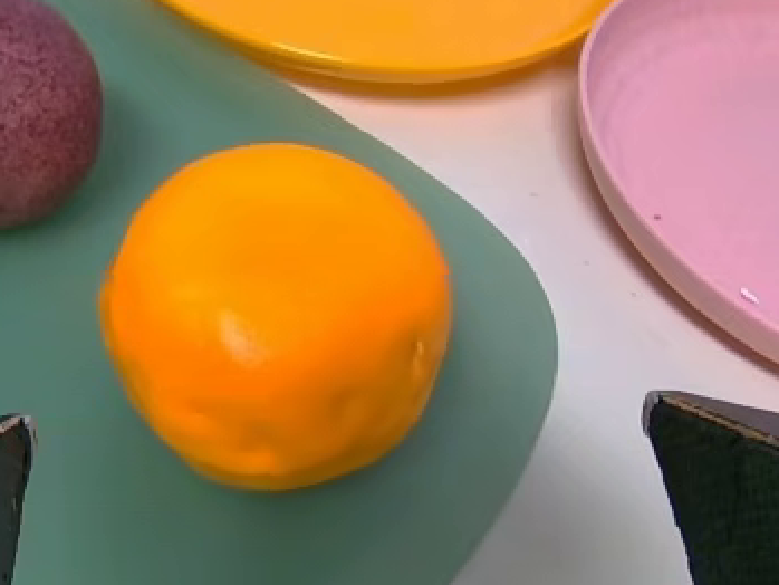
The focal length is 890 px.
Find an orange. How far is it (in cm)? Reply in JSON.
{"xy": [275, 313], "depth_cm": 16.2}
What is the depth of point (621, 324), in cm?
24.4
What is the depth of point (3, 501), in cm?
9.0
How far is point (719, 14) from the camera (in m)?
0.325
